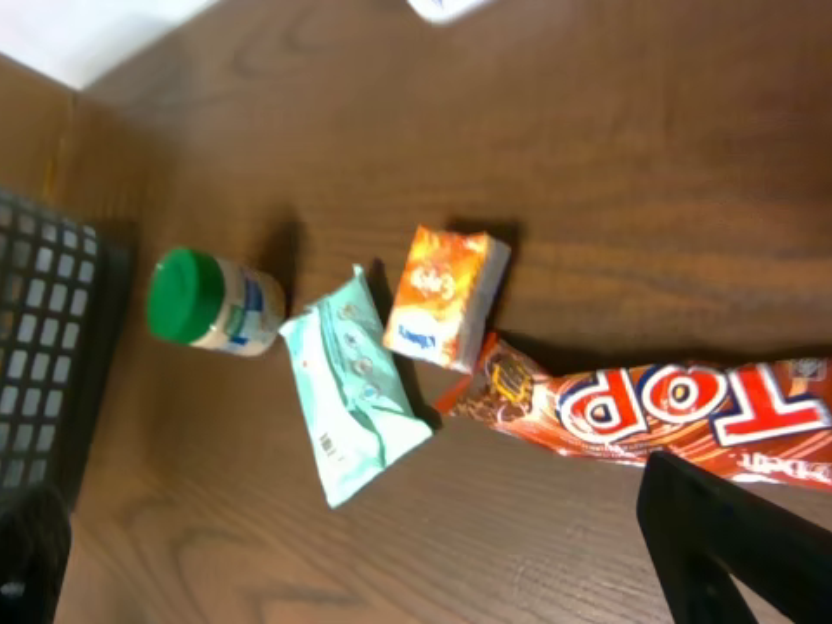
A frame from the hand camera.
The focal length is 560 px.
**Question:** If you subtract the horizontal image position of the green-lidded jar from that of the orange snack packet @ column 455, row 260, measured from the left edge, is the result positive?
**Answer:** yes

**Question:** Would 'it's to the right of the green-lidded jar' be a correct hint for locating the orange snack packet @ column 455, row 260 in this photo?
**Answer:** yes

